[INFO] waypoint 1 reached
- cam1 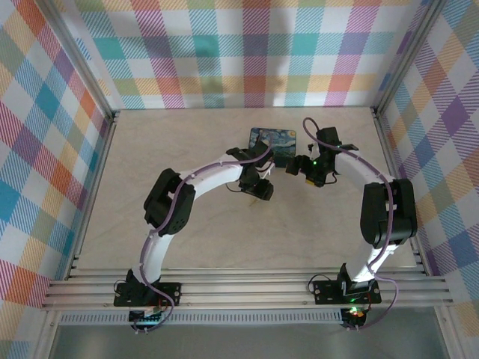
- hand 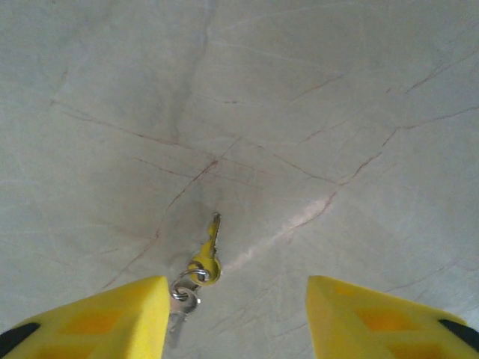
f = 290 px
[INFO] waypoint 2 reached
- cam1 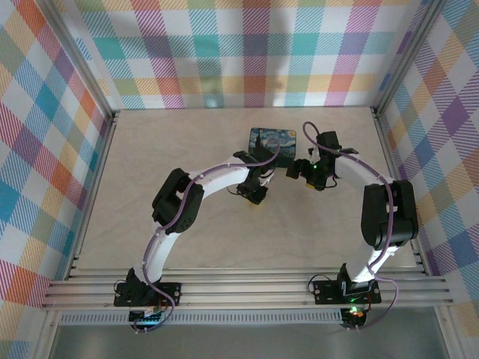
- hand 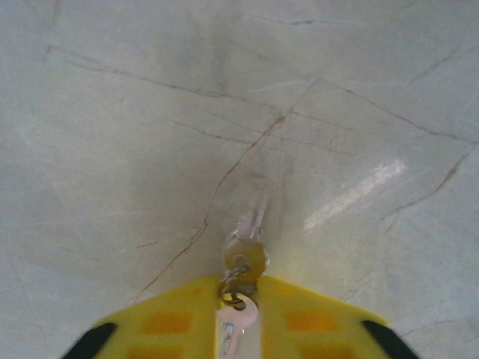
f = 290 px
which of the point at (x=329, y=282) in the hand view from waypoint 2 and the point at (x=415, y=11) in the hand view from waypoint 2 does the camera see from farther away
The point at (x=329, y=282) in the hand view from waypoint 2.
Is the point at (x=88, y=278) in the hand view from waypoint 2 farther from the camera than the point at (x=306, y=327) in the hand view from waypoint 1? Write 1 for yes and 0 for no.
0
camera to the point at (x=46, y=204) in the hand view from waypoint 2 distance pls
81 mm.
